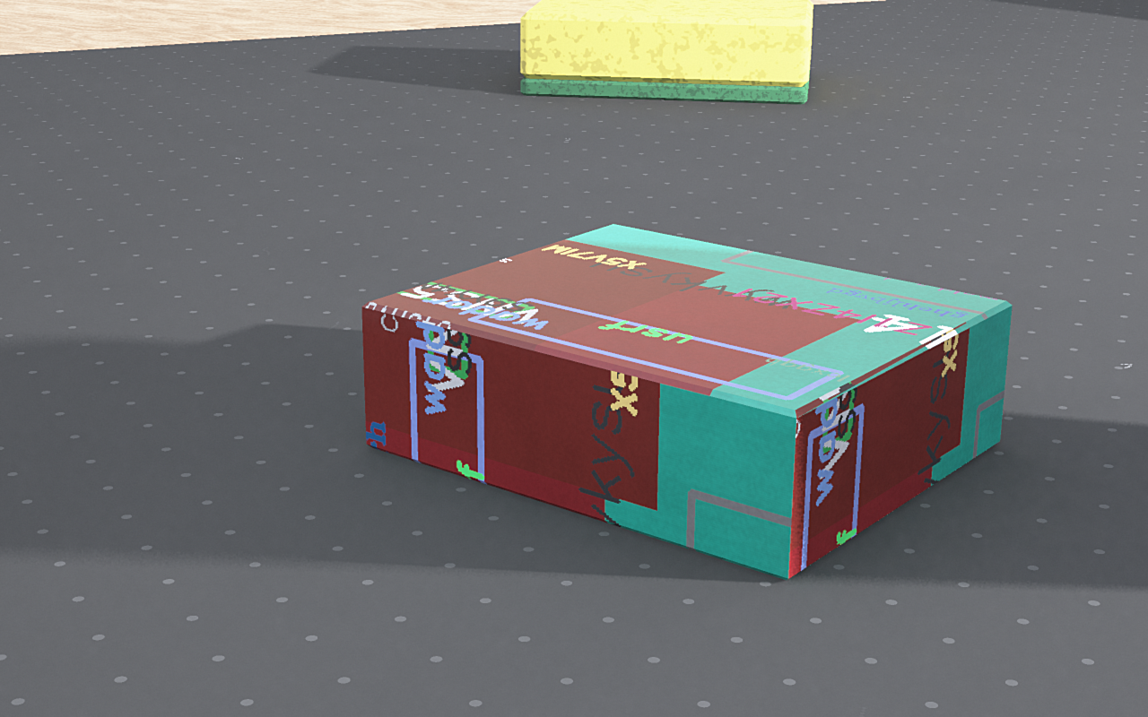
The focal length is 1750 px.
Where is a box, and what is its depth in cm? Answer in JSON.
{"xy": [690, 389], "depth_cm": 25.4}
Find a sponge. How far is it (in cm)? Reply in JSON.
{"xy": [668, 49], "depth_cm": 61.2}
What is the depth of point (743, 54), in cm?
60.9
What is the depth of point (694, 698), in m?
0.22
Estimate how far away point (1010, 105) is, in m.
0.61
